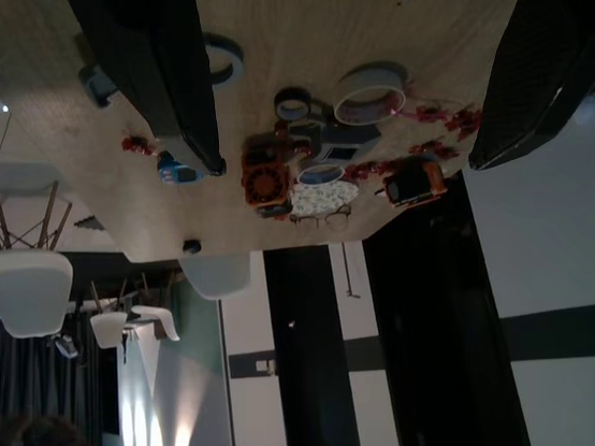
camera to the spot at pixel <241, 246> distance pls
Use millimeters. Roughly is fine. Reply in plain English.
Roughly 1057 millimeters from the viewpoint.
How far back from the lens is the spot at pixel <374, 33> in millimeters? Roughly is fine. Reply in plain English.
397 millimeters or so.
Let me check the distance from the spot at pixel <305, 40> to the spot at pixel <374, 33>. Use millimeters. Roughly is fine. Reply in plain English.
Best guess: 66 millimeters.
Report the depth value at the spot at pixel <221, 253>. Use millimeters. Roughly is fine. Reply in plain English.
Roughly 1096 millimeters from the viewpoint.
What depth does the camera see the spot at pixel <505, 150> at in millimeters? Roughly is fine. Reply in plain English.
Maybe 93 millimeters.
